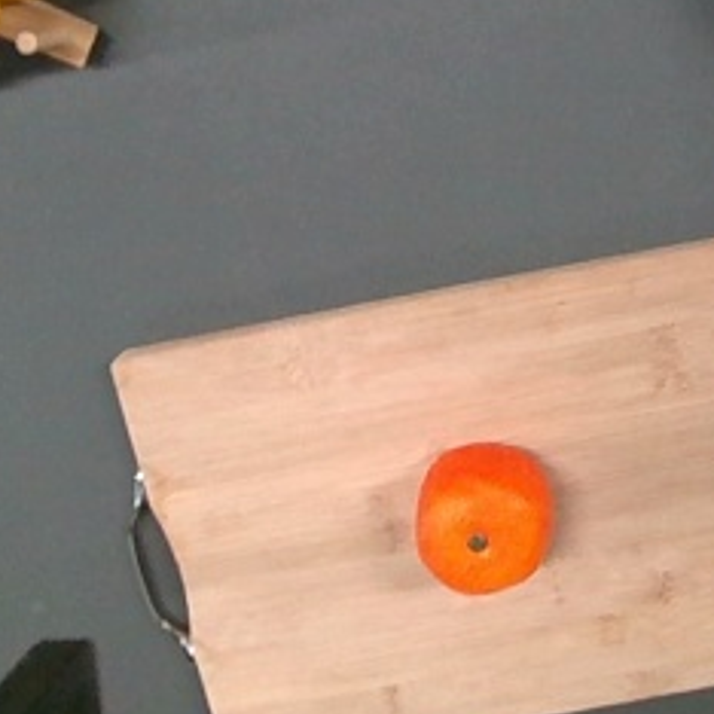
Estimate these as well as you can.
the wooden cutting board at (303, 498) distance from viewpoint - 60 cm
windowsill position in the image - not in view
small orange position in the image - (486, 517)
